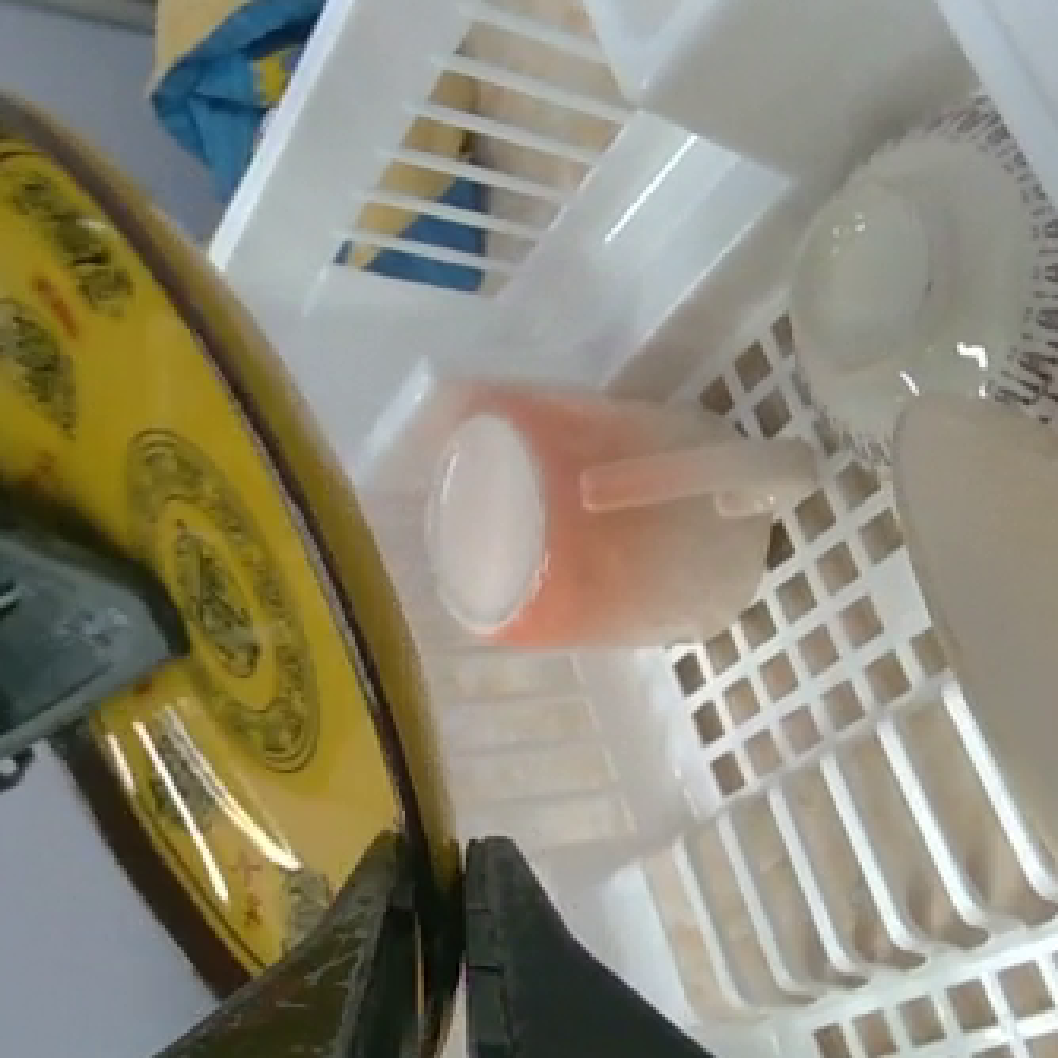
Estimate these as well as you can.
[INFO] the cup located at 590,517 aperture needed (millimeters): 80
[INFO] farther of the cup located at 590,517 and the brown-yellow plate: cup
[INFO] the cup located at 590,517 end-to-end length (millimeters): 116
